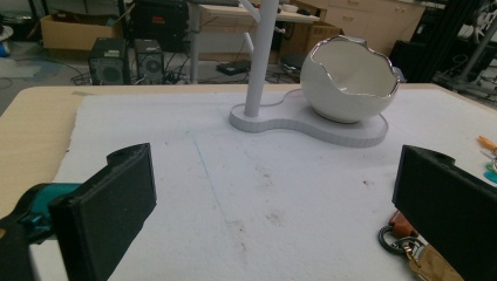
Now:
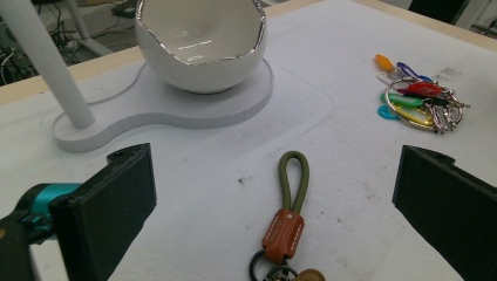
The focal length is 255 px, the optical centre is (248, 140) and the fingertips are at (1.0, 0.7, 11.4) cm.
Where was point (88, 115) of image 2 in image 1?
[257, 108]
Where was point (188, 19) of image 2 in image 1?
[335, 67]
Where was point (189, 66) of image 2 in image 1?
[341, 93]
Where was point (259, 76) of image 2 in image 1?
[375, 123]
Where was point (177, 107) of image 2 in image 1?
[316, 123]
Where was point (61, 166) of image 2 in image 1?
[233, 135]
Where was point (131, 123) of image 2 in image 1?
[280, 124]
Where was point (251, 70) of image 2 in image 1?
[373, 115]
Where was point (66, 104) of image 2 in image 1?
[248, 96]
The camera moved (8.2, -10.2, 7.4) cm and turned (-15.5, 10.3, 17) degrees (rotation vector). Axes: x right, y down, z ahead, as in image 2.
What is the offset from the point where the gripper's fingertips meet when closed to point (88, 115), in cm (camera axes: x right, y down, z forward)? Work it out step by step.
In image 1: (257, 108)
Lens distortion: small
Corrected for the turn = (257, 108) rotated by (15.5, -10.3, -17) degrees = (189, 39)
Disparity in x = 189 - 88 = 101 px
Pixels from centre = 189 - 248 = -59 px
Depth = (focal length × move right - pixels from centre × move ahead) / disparity = (255 × 8.2 - (-59) × 7.4) / 101 = (2091 - (-436.6)) / 101 = 2527.6 / 101 = 25.0 cm
Right of the camera = (x - centre x) × depth / focal length = (88 - 248) × 25.0 / 255 = -15.7 cm
Down from the camera = (y - centre y) × depth / focal length = (115 - 140) × 25.0 / 255 = -2.5 cm
From the fingertips = (right, down, depth) - fingertips = (-15.7, -2.5, 25.0) - (1.0, 0.7, 11.4) = (-16.7, -3.2, 13.6) cm
Between the fingers? no
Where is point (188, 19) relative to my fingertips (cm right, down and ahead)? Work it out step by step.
In image 1: (335, 67)
Lens distortion: small
Corrected for the turn = (335, 67) rotated by (15.5, -10.3, -17) degrees = (257, -29)
Disparity in x = 257 - 188 = 69 px
Pixels from centre = 257 - 248 = 9 px
Depth = (focal length × move right - pixels from centre × move ahead) / disparity = (255 × 8.2 - 9 × 7.4) / 69 = (2091 - 66.6) / 69 = 2024.4 / 69 = 29.3 cm
Right of the camera = (x - centre x) × depth / focal length = (188 - 248) × 29.3 / 255 = -6.9 cm
Down from the camera = (y - centre y) × depth / focal length = (19 - 140) × 29.3 / 255 = -13.9 cm
From the fingertips = (right, down, depth) - fingertips = (-6.9, -13.9, 29.3) - (1.0, 0.7, 11.4) = (-7.9, -14.6, 17.9) cm
Between the fingers? no
